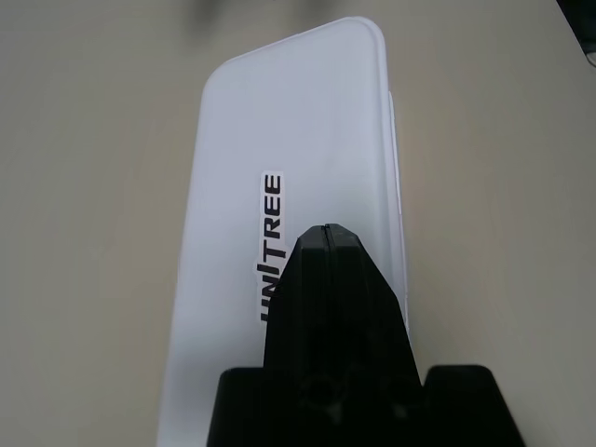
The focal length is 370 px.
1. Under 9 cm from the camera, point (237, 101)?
no
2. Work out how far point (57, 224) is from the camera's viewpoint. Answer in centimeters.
18.8 cm
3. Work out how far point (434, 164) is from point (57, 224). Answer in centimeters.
18.5 cm
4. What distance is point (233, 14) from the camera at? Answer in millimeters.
210 mm
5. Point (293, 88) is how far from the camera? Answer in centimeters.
13.6 cm
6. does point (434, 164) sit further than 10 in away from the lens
no
